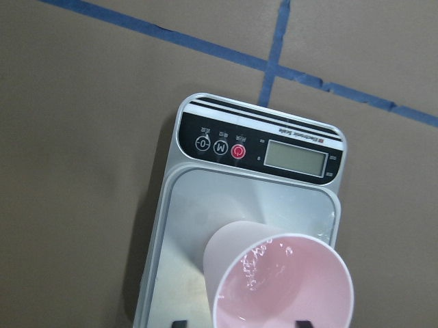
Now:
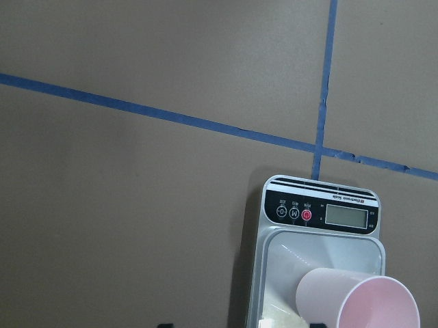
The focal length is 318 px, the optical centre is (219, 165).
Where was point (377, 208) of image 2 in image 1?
[341, 152]
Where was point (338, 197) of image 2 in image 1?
[287, 131]
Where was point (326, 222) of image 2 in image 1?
[266, 163]
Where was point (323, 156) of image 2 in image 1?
[277, 78]
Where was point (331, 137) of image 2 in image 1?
[291, 52]
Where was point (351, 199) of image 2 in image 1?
[305, 137]
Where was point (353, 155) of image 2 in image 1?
[320, 81]
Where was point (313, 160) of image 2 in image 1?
[263, 82]
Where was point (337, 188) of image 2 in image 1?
[287, 120]
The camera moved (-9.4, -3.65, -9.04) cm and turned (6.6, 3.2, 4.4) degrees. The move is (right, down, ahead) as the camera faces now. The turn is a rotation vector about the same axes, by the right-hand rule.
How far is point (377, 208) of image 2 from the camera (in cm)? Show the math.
In image 1: (341, 152)
Lens distortion: small
With the camera's turn undone = (341, 152) rotated by (-6.6, -3.2, -4.4) degrees = (321, 180)
Shift in x = 321 − 377 = -56 px
Pixels from centre = 321 − 219 = 102 px
Depth = (focal length × move right − pixels from centre × move ahead) ÷ shift = (318 × (-9.4) − 102 × (-9.04)) ÷ (-56) = (-2989.2 − (-922.08)) ÷ (-56) = -2067.12 ÷ (-56) = 36.9 cm
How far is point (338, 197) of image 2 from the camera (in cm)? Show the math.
In image 1: (287, 131)
Lens distortion: small
With the camera's turn undone = (287, 131) rotated by (-6.6, -3.2, -4.4) degrees = (267, 164)
Shift in x = 267 − 338 = -71 px
Pixels from centre = 267 − 219 = 48 px
Depth = (focal length × move right − pixels from centre × move ahead) ÷ shift = (318 × (-9.4) − 48 × (-9.04)) ÷ (-71) = (-2989.2 − (-433.92)) ÷ (-71) = -2555.28 ÷ (-71) = 36.0 cm
